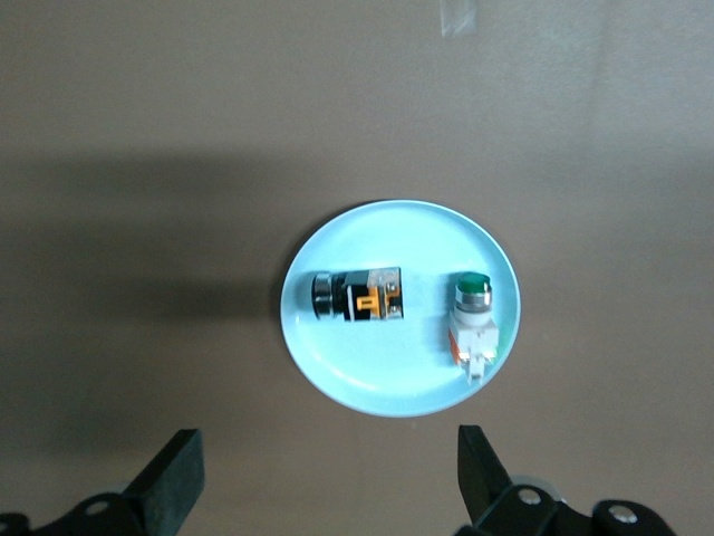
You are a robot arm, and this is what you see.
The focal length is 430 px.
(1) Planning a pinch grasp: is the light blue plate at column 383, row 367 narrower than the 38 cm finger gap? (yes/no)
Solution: Yes.
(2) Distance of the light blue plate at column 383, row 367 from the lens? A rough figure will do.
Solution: ~0.37 m.
